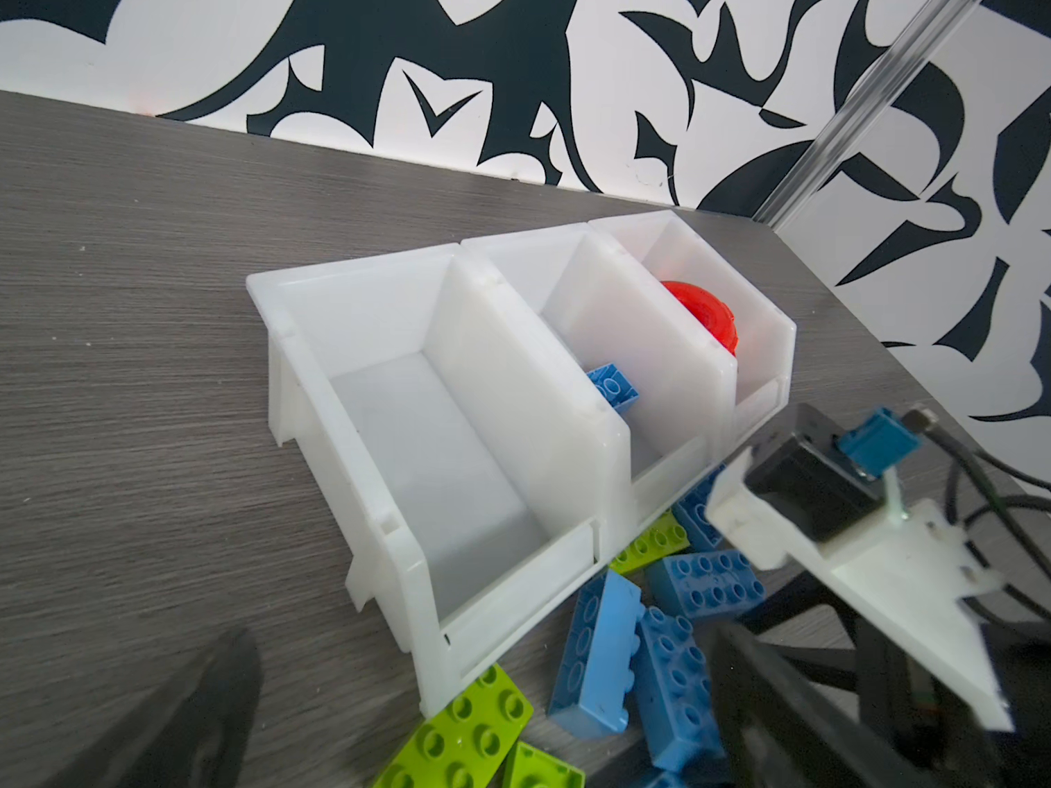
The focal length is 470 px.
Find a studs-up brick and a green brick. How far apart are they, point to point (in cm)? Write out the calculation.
Studs-up brick: pixel (431, 782), depth ≈ 17.1 cm
Green brick: pixel (542, 785), depth ≈ 18.8 cm
Gap in the image plane ≈ 4.6 cm
Depth gap = 18.8 - 17.1 = 1.7 cm
Total distance = √(gap in the image plane² + depth gap²) = √(4.6² + 1.7²) = 4.9 cm
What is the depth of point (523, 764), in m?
0.192
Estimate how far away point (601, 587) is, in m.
0.237
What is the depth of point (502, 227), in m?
0.462
